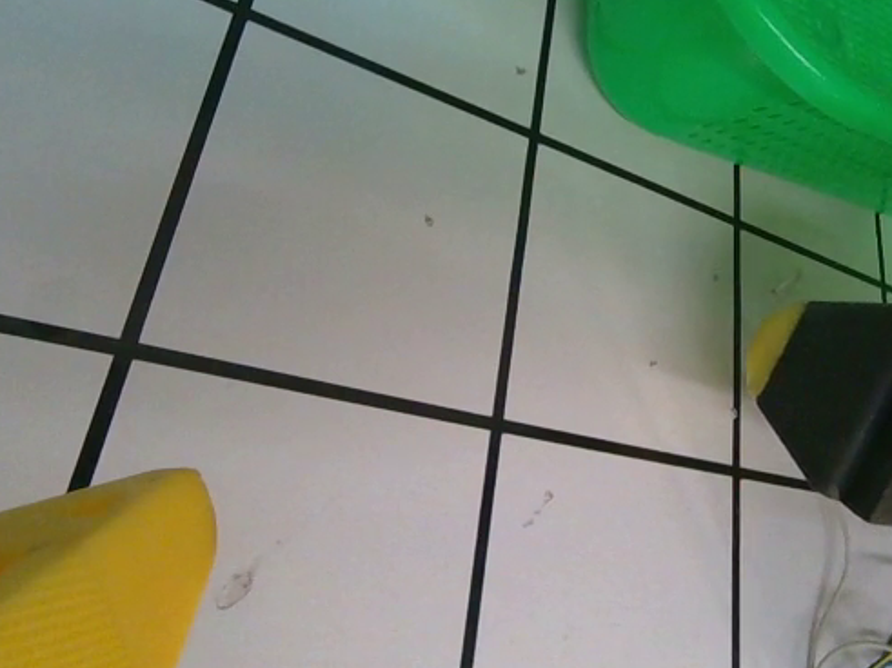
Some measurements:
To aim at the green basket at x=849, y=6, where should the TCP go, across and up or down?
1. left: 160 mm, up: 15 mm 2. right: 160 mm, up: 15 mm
2. right: 160 mm, up: 15 mm
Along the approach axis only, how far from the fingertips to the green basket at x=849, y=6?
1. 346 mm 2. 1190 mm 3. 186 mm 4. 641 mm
1. 346 mm
